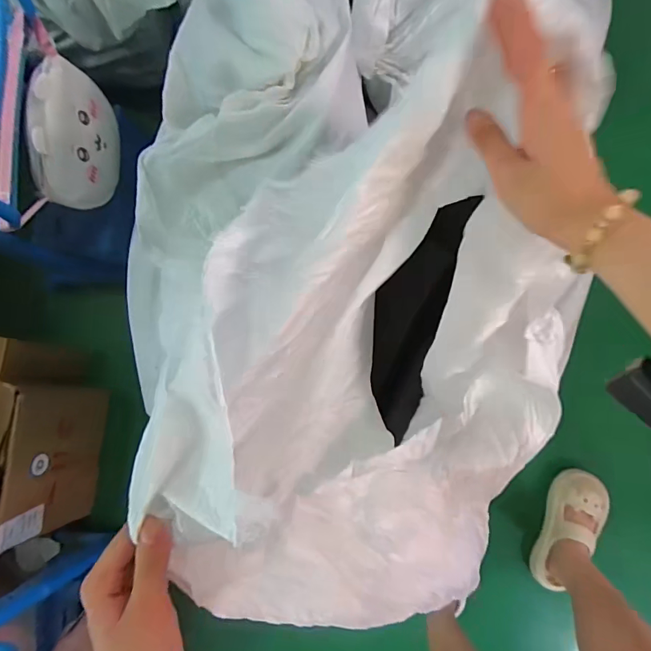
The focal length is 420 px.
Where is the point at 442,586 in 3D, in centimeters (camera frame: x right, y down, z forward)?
(11.7, 26.0, 42.0)

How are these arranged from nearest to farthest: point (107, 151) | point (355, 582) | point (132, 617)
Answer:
point (132, 617)
point (355, 582)
point (107, 151)

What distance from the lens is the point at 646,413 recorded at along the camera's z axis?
278 millimetres

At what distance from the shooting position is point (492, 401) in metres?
0.529

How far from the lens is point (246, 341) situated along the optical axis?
300 millimetres

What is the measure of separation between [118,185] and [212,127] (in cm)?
38.5

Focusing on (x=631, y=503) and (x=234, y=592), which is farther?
(x=631, y=503)

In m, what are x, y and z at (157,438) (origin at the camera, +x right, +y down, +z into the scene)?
(-0.095, 0.064, 0.239)

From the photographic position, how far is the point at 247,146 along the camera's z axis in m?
0.594

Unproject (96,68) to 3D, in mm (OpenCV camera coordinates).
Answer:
(-531, -595, 977)

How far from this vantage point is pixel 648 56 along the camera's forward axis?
1.085m

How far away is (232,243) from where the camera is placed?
26.8 cm

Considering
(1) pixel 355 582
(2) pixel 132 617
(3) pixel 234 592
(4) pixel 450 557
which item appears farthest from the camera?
(4) pixel 450 557

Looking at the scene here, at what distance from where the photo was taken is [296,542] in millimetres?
368

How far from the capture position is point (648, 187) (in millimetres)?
1183

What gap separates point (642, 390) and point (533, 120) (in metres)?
0.185

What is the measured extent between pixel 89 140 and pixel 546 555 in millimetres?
1235

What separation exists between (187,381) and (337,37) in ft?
1.889

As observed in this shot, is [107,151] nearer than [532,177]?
No

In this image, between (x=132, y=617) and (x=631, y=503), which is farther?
(x=631, y=503)

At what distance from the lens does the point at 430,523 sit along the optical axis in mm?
459

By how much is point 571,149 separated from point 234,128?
45.1cm
